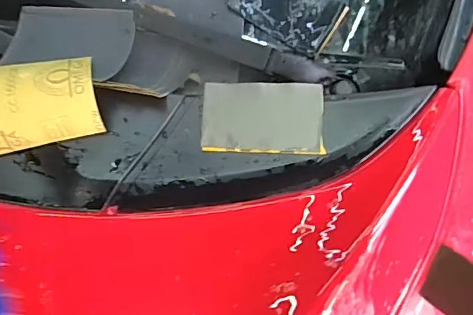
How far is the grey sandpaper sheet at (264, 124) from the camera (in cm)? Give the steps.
Edge pixels: (201, 118), (323, 120)
Real span ≈ 12.0 cm
Apparent span = sqrt((323 - 201)^2 + (120 - 118)^2) = 122 px
Focal length ≈ 470 px
Depth = focal length * real span / apparent span = 470 * 12.0 / 122 = 46.2 cm
